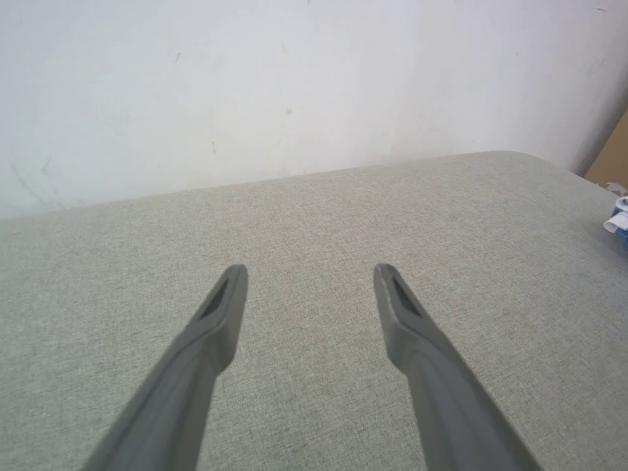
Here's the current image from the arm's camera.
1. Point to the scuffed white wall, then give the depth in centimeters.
x=232, y=86, 46.8 cm
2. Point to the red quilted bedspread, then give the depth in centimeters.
no red quilted bedspread visible
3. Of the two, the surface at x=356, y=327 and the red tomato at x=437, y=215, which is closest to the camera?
not visible
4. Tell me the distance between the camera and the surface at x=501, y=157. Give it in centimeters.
54.2 cm
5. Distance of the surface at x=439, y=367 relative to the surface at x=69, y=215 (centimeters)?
39.7 cm
